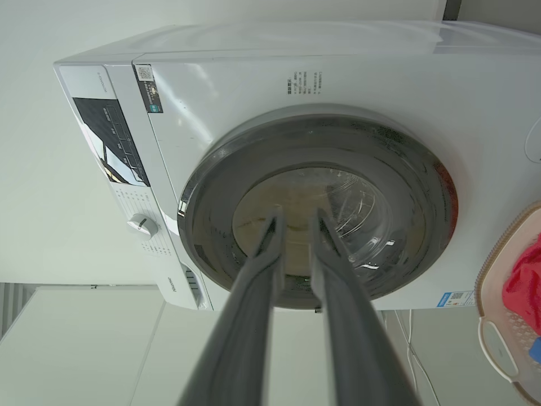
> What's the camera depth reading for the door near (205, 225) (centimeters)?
48.2
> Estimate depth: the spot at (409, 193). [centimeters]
42.5
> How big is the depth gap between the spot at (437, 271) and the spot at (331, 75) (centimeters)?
23.6
